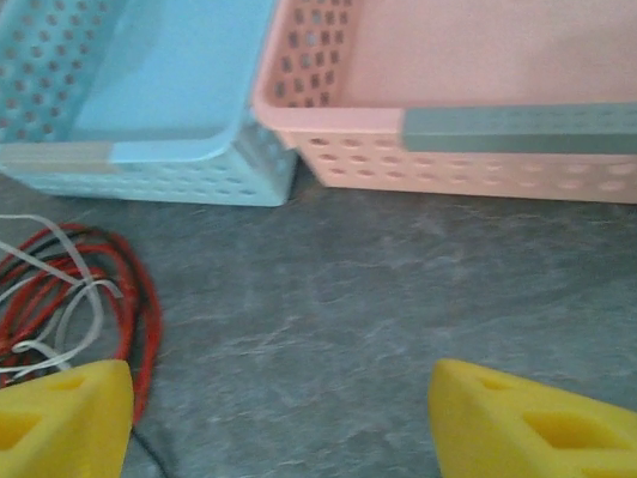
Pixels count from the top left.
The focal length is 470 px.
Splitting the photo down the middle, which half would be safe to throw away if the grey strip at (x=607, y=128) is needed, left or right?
left
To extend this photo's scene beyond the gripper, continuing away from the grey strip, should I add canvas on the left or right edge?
left
